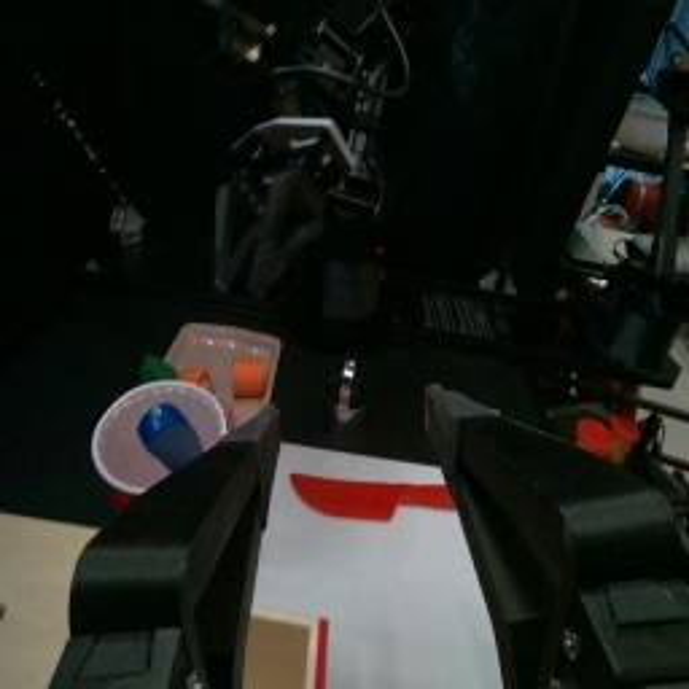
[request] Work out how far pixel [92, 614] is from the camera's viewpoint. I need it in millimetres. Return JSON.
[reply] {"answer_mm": 68}
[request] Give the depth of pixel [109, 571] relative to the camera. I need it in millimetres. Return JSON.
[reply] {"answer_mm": 70}
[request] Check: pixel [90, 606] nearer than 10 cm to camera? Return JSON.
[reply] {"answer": true}
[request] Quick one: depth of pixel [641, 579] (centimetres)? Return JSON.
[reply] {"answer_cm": 7.2}
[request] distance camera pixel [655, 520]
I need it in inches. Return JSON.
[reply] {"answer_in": 2.9}
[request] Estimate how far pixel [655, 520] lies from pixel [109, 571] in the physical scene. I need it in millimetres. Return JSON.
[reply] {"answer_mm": 94}
